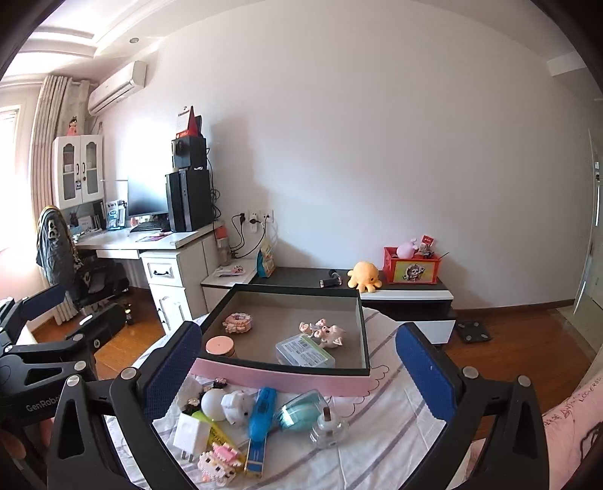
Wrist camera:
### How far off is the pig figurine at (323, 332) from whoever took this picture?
It's 378 millimeters away.

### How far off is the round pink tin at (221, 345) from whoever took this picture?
It's 324 millimeters away.

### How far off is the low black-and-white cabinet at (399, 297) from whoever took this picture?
It's 1133 millimeters away.

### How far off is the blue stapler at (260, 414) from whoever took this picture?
It's 237 millimeters away.

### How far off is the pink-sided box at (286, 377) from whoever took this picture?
It's 287 millimeters away.

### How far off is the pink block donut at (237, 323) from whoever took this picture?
It's 423 millimeters away.

